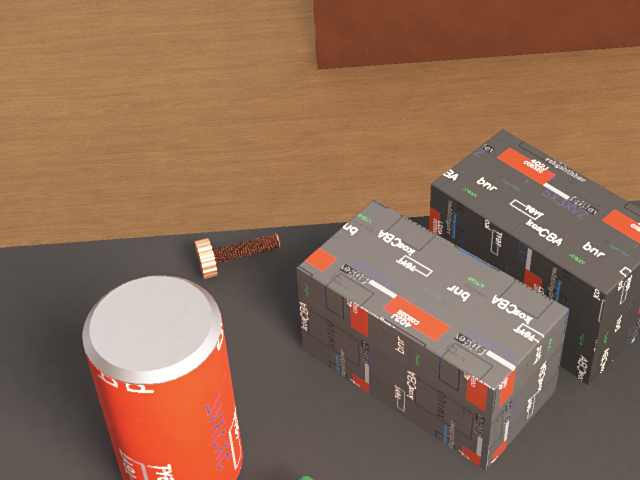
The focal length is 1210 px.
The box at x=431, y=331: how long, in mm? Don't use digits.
One hundred fifty-one millimetres.
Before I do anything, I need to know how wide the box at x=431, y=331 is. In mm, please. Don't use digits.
Ninety-seven millimetres.
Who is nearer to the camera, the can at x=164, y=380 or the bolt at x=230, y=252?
The can.
